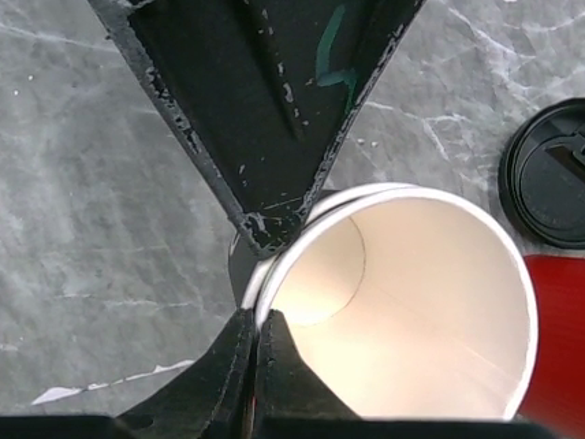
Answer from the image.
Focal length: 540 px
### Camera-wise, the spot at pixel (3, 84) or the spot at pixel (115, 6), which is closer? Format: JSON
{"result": "spot at pixel (115, 6)"}

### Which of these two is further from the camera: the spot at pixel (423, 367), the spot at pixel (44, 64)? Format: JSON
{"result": "spot at pixel (44, 64)"}

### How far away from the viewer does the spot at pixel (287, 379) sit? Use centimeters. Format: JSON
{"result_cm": 9.2}

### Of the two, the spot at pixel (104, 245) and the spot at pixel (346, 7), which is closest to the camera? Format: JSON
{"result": "spot at pixel (346, 7)"}

